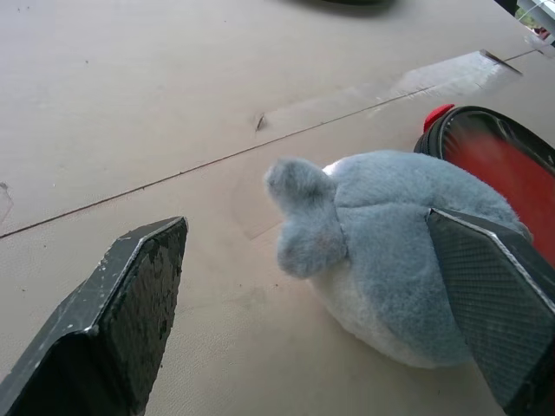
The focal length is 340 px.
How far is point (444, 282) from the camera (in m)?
0.09
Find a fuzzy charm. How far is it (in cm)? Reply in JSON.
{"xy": [355, 237], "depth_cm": 10.4}
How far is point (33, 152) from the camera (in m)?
0.15
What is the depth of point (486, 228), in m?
0.08
